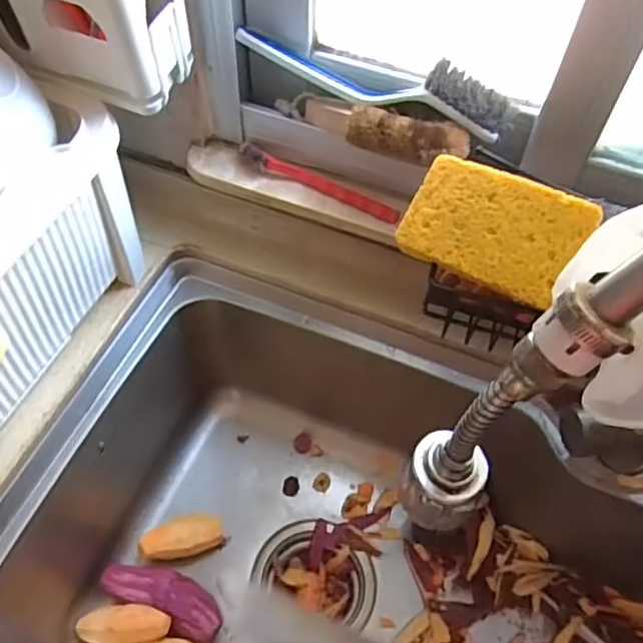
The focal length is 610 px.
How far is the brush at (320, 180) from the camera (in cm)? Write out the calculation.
Edges: (241, 150), (399, 219)
Actual size across the view ~ 16.3 cm
Size in pixels = sqrt((399 - 241)**2 + (219 - 150)**2) = 172 px
Distance from the camera = focal length * actual size / size in pixels = 610 * 16.3 / 172 = 57.8 cm
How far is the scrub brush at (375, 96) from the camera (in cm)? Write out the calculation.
Edges: (236, 32), (498, 138)
Actual size across the view ~ 24.8 cm
Size in pixels = sqrt((498 - 236)**2 + (138 - 32)**2) = 283 px
Distance from the camera = focal length * actual size / size in pixels = 610 * 24.8 / 283 = 53.5 cm
